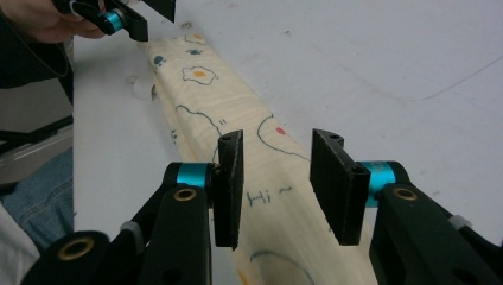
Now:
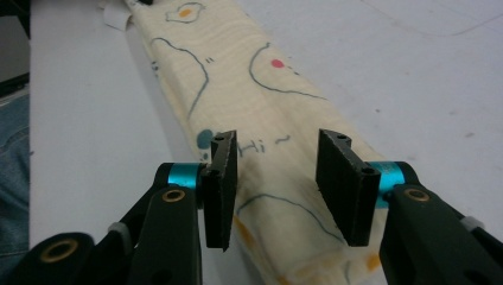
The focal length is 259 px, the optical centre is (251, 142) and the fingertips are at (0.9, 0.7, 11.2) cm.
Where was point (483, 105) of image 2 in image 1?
[448, 164]
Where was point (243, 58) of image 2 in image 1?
[253, 123]
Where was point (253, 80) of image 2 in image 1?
[261, 140]
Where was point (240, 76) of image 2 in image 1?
[249, 136]
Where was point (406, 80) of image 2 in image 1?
[383, 142]
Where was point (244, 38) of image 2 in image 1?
[253, 107]
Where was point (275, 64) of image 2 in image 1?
[279, 131]
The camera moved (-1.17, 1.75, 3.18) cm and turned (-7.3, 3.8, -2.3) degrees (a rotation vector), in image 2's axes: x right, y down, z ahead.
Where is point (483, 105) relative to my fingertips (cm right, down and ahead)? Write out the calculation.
Match in image 1: (448, 164)
Lens distortion: small
Corrected for the turn = (448, 164) rotated by (7.3, -3.8, 2.3) degrees = (421, 138)
Shift in x = 421 − 483 = -62 px
Pixels from centre = 421 − 251 = 170 px
Depth = (focal length × move right − pixels from centre × move ahead) ÷ shift = (259 × (-1.17) − 170 × 3.18) ÷ (-62) = (-303.03 − 540.6) ÷ (-62) = -843.63 ÷ (-62) = 13.6 cm
Right of the camera = (x − centre x) × depth ÷ focal length = (483 − 251) × 13.6 ÷ 259 = 12.2 cm
Down from the camera = (y − centre y) × depth ÷ focal length = (105 − 142) × 13.6 ÷ 259 = -1.9 cm
From the fingertips = (right, down, depth) − fingertips = (12.2, -1.9, 13.6) − (0.9, 0.7, 11.2) = (11.3, -2.6, 2.4) cm
Between the fingers? no
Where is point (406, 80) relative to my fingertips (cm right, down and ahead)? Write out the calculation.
Match in image 1: (383, 142)
Lens distortion: small
Corrected for the turn = (383, 142) rotated by (7.3, -3.8, 2.3) degrees = (363, 114)
Shift in x = 363 − 406 = -43 px
Pixels from centre = 363 − 251 = 112 px
Depth = (focal length × move right − pixels from centre × move ahead) ÷ shift = (259 × (-1.17) − 112 × 3.18) ÷ (-43) = (-303.03 − 356.16) ÷ (-43) = -659.19 ÷ (-43) = 15.3 cm
Right of the camera = (x − centre x) × depth ÷ focal length = (406 − 251) × 15.3 ÷ 259 = 9.2 cm
Down from the camera = (y − centre y) × depth ÷ focal length = (80 − 142) × 15.3 ÷ 259 = -3.7 cm
From the fingertips = (right, down, depth) − fingertips = (9.2, -3.7, 15.3) − (0.9, 0.7, 11.2) = (8.3, -4.4, 4.1) cm
Between the fingers? no
